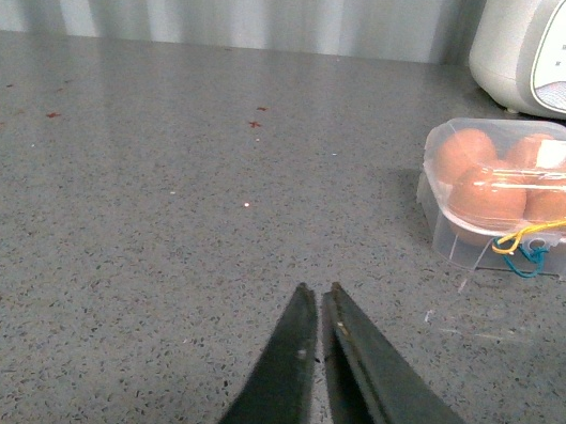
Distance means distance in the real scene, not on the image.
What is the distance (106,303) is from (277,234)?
4.54 inches

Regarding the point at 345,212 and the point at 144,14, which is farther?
the point at 144,14

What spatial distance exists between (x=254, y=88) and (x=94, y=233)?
1.113 feet

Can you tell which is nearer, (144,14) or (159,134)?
(159,134)

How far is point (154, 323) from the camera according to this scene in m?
0.22

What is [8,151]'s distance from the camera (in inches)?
14.41

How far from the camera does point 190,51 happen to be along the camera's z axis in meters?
0.70

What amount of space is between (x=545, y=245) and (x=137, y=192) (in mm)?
276

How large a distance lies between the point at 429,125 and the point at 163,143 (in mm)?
289

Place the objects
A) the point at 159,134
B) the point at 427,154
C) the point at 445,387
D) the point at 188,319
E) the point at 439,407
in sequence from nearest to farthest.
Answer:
1. the point at 439,407
2. the point at 445,387
3. the point at 188,319
4. the point at 427,154
5. the point at 159,134

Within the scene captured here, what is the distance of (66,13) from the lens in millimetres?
735

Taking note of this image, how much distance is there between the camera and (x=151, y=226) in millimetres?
287

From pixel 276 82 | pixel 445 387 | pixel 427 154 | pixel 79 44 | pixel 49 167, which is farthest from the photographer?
pixel 79 44

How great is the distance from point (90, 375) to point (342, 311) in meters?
0.16

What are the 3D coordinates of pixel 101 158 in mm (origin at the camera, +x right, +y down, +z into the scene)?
(-157, -46, 365)

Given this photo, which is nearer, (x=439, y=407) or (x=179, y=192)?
(x=439, y=407)

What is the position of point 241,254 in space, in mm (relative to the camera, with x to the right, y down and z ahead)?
(-26, 27, 269)

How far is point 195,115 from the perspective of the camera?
1.516ft

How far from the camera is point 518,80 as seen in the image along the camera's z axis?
1.585 feet

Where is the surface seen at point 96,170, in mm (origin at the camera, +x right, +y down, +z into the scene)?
(-153, -34, 347)

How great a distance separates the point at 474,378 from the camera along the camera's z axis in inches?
8.09

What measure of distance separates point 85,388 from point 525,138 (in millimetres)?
311

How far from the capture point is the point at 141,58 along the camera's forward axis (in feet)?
2.14
